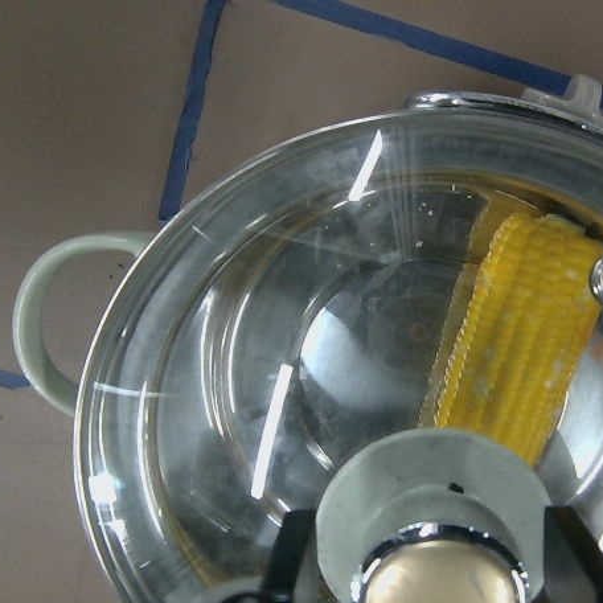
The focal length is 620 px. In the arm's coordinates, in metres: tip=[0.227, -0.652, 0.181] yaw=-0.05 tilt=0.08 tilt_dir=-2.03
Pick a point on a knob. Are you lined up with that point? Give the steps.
Knob: pixel (442, 595)
Where the gripper would land: (428, 538)
Error right in the picture ≈ 0.003 m
Error up in the picture ≈ -0.007 m
Picture right, in the arm's axes = (cos(yaw), sin(yaw)) = (cos(-0.05), sin(-0.05)) = (0.999, -0.050)
Picture up, in the arm's axes = (-sin(yaw), cos(yaw)) = (0.050, 0.999)
Move = error right · picture right + error up · picture up = 0.003 · (0.999, -0.050) + (-0.007) · (0.050, 0.999) = (0.003, -0.007) m
Goal = tip + move = (0.227, -0.652) + (0.003, -0.007) = (0.230, -0.659) m
Distance to move = √(0.003² + (-0.007)²) = 0.008 m
Lined up (within 0.02 m)? 0.008 < 0.02, so yes
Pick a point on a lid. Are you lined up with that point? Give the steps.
Lid: pixel (222, 397)
Where the gripper would land: (428, 538)
Error right in the picture ≈ -0.081 m
Error up in the picture ≈ 0.009 m
Picture right, in the arm's axes = (cos(yaw), sin(yaw)) = (cos(-0.05), sin(-0.05)) = (0.999, -0.050)
Picture up, in the arm's axes = (-sin(yaw), cos(yaw)) = (0.050, 0.999)
Move = error right · picture right + error up · picture up = -0.081 · (0.999, -0.050) + 0.009 · (0.050, 0.999) = (-0.080, 0.013) m
Goal = tip + move = (0.227, -0.652) + (-0.080, 0.013) = (0.147, -0.639) m
Distance to move = √((-0.080)² + 0.013²) = 0.081 m
Lined up (within 0.02 m)? 0.081 ≥ 0.02, so no
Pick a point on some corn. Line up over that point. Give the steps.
Corn: pixel (520, 343)
Where the gripper would land: (428, 538)
Error right in the picture ≈ 0.038 m
Error up in the picture ≈ 0.032 m
Picture right, in the arm's axes = (cos(yaw), sin(yaw)) = (cos(-0.05), sin(-0.05)) = (0.999, -0.050)
Picture up, in the arm's axes = (-sin(yaw), cos(yaw)) = (0.050, 0.999)
Move = error right · picture right + error up · picture up = 0.038 · (0.999, -0.050) + 0.032 · (0.050, 0.999) = (0.040, 0.030) m
Goal = tip + move = (0.227, -0.652) + (0.040, 0.030) = (0.267, -0.622) m
Distance to move = √(0.040² + 0.030²) = 0.050 m
Lined up before the move (within 0.02 m)? 0.050 ≥ 0.02, so no
